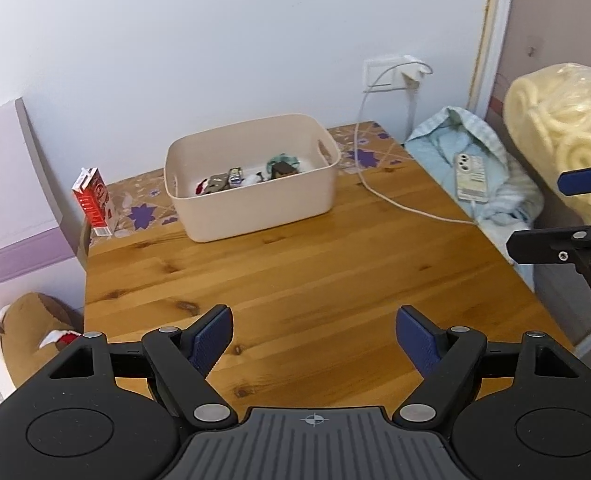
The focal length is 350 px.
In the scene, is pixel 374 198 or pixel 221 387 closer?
pixel 221 387

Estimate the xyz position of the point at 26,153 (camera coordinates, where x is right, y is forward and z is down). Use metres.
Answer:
(-0.555, 0.545, -0.171)

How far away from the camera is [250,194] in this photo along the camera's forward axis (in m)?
0.584

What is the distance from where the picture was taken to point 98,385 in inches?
2.56

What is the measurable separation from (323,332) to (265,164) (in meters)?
0.402

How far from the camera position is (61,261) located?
0.707m

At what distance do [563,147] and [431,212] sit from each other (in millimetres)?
315

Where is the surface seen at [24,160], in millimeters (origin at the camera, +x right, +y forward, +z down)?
(-564, 550, -158)

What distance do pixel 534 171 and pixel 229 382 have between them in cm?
90.3

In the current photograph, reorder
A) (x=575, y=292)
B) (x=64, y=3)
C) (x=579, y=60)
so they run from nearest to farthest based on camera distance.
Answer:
(x=64, y=3)
(x=579, y=60)
(x=575, y=292)

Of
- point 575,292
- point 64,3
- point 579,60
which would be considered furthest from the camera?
point 575,292

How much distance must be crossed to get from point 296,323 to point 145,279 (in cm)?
30.7

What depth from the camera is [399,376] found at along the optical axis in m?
0.475

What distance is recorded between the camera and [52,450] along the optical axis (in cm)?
4.3

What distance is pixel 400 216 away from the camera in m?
0.701

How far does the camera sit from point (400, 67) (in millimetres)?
836

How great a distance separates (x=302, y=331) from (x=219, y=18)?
24.72 inches

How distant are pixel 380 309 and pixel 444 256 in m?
0.177

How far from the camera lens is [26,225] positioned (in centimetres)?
61.7

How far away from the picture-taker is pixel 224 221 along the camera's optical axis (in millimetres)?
620

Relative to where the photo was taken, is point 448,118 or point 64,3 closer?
point 64,3

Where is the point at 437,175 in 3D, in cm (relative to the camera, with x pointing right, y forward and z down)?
(36.1, 82.6, -16.3)

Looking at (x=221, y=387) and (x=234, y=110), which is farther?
(x=234, y=110)
